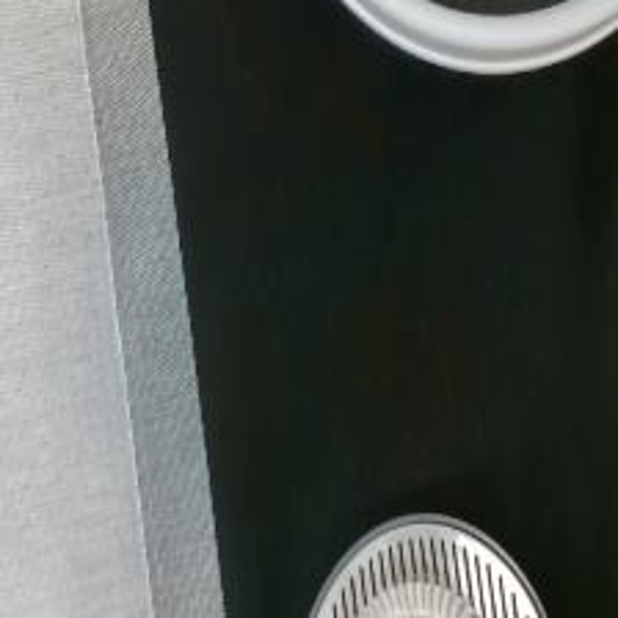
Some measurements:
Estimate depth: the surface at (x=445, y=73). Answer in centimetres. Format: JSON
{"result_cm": 41.2}
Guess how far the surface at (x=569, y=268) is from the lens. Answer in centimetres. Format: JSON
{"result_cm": 40.5}
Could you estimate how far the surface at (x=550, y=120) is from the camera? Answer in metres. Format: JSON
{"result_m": 0.409}
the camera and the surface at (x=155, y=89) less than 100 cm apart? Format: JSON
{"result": true}
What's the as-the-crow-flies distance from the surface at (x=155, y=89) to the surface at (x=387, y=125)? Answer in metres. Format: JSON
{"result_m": 0.142}
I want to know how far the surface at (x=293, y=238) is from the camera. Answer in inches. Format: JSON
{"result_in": 16.1}
